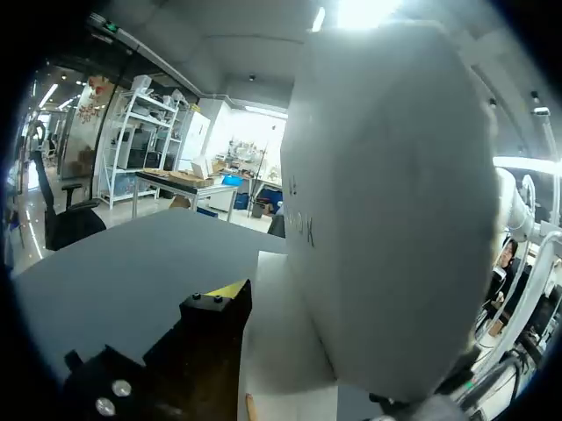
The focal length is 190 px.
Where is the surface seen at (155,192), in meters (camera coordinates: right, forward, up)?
(-2.399, 2.681, 0.444)

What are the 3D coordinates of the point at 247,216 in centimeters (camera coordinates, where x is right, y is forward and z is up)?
(-85.6, 371.1, 1.9)

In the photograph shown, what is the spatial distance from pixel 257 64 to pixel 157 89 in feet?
7.821

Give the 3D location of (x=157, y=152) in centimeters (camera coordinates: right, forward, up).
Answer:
(-229.2, 247.8, 113.5)

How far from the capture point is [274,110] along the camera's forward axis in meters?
3.939

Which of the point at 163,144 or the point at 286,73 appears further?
the point at 286,73

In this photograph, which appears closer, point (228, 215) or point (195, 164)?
point (195, 164)

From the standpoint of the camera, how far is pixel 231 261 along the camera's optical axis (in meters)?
0.448

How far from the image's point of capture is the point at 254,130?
435.7cm

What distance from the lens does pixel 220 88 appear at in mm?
3625

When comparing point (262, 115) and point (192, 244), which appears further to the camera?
point (262, 115)

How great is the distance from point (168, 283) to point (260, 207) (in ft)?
11.592

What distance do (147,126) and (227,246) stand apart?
312.4 cm

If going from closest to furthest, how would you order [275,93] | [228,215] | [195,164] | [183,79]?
[195,164] → [228,215] → [183,79] → [275,93]

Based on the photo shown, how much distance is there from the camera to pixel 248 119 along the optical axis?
429.8 centimetres

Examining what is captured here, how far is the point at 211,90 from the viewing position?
350.5 cm

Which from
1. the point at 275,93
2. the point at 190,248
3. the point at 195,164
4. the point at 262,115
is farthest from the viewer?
the point at 262,115

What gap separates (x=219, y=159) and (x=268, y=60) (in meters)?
2.759

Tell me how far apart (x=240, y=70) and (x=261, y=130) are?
171.5cm

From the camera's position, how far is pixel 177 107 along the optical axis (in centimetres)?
244.9

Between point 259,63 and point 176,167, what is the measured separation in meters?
2.735

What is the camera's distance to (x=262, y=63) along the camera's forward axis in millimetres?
2806

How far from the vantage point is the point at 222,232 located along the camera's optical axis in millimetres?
615
